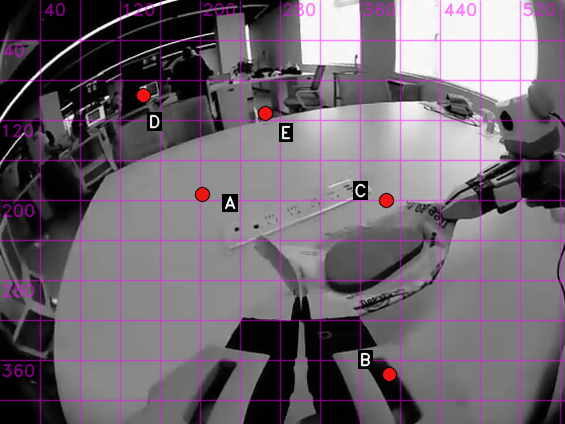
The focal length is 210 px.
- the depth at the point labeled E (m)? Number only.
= 3.79
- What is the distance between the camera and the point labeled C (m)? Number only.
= 0.36
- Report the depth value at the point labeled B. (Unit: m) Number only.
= 0.05
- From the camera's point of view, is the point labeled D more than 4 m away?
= No
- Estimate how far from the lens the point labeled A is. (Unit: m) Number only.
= 0.44
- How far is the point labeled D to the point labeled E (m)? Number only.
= 2.32
